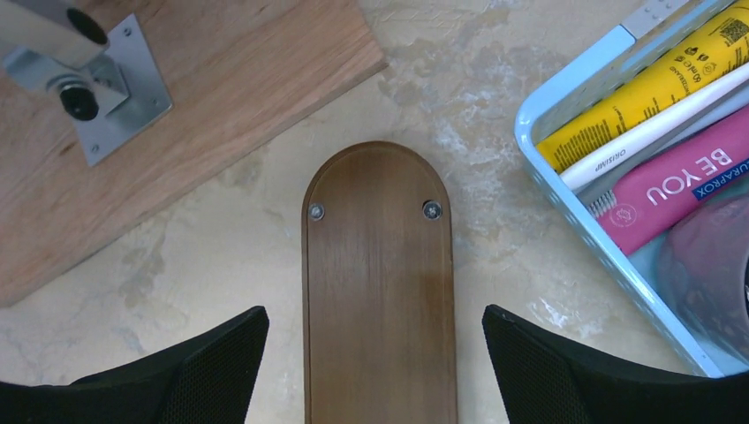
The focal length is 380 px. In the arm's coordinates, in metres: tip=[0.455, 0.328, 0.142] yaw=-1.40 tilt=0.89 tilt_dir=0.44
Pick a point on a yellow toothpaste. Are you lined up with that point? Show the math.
Yellow toothpaste: pixel (711, 52)
Spot straight below the gripper: (422, 291)
Error right in the image ≈ 0.157 m
Error up in the image ≈ 0.127 m
Image right, in the arm's axes = (cos(yaw), sin(yaw)) = (cos(-1.40), sin(-1.40)) = (0.170, -0.985)
Image up, in the arm's axes = (-sin(yaw), cos(yaw)) = (0.985, 0.170)
Move = error right · image right + error up · image up = 0.157 · (0.170, -0.985) + 0.127 · (0.985, 0.170) = (0.152, -0.133) m
New position = tip + move = (0.455, 0.328) + (0.152, -0.133) = (0.607, 0.195) m
Distance to move = √(0.152² + (-0.133)²) = 0.202 m
Lined up (within 0.02 m)? 0.202 ≥ 0.02, so no
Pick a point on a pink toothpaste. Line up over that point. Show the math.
Pink toothpaste: pixel (664, 189)
Spot straight below the gripper: (422, 291)
Error right in the image ≈ 0.137 m
Error up in the image ≈ 0.058 m
Image right, in the arm's axes = (cos(yaw), sin(yaw)) = (cos(-1.40), sin(-1.40)) = (0.170, -0.985)
Image up, in the arm's axes = (-sin(yaw), cos(yaw)) = (0.985, 0.170)
Move = error right · image right + error up · image up = 0.137 · (0.170, -0.985) + 0.058 · (0.985, 0.170) = (0.080, -0.125) m
New position = tip + move = (0.455, 0.328) + (0.080, -0.125) = (0.535, 0.203) m
Distance to move = √(0.080² + (-0.125)²) = 0.148 m
Lined up before the move (within 0.02 m)? 0.148 ≥ 0.02, so no
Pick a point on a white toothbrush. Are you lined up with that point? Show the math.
White toothbrush: pixel (620, 149)
Spot straight below the gripper: (422, 291)
Error right in the image ≈ 0.112 m
Error up in the image ≈ 0.079 m
Image right, in the arm's axes = (cos(yaw), sin(yaw)) = (cos(-1.40), sin(-1.40)) = (0.170, -0.985)
Image up, in the arm's axes = (-sin(yaw), cos(yaw)) = (0.985, 0.170)
Move = error right · image right + error up · image up = 0.112 · (0.170, -0.985) + 0.079 · (0.985, 0.170) = (0.097, -0.097) m
New position = tip + move = (0.455, 0.328) + (0.097, -0.097) = (0.552, 0.231) m
Distance to move = √(0.097² + (-0.097)²) = 0.137 m
Lined up (within 0.02 m)? 0.137 ≥ 0.02, so no
